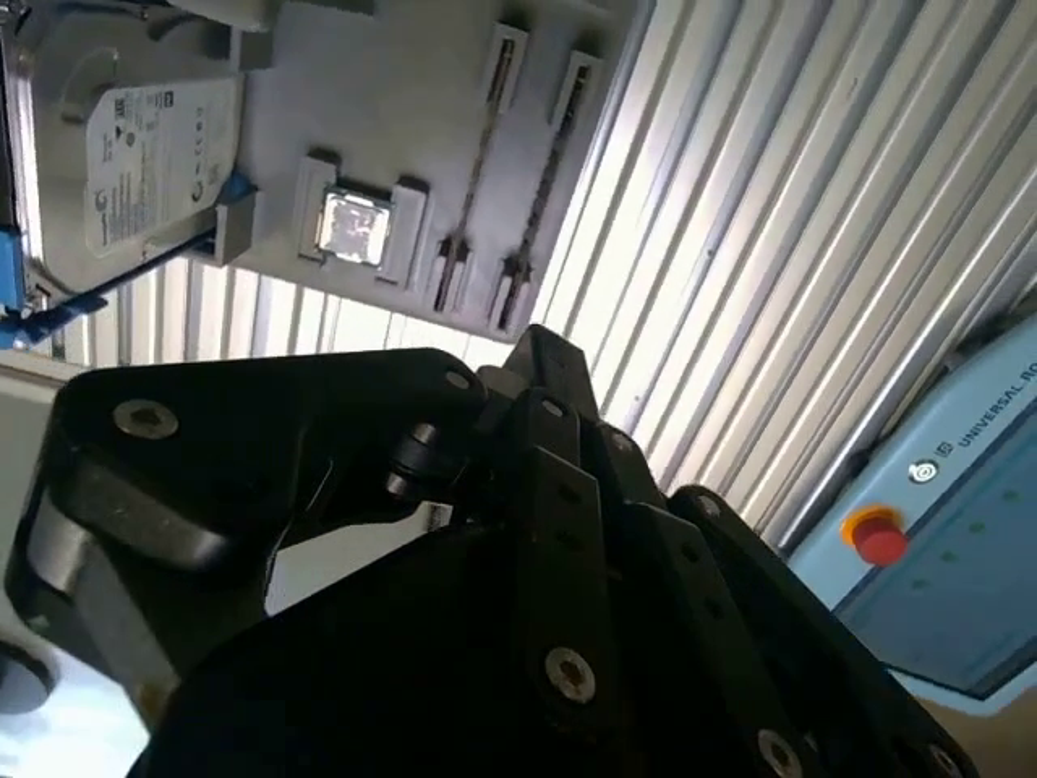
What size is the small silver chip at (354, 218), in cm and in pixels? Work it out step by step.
Real size ≈ 3.6 cm
Edge pixels: (346, 261), (360, 194)
Apparent size = √((360 - 346)² + (261 - 194)²) = 68 px
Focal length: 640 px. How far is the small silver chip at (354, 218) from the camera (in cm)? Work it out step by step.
Distance = focal length × real size / apparent size = 640 × 3.6 / 68 = 33.9 cm
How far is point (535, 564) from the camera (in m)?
0.076
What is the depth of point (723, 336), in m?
0.377
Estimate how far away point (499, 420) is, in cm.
12.0
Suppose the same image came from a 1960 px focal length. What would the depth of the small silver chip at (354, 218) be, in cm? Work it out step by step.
Distance = focal length × real size / apparent size = 1960 × 3.6 / 68 = 103.8 cm
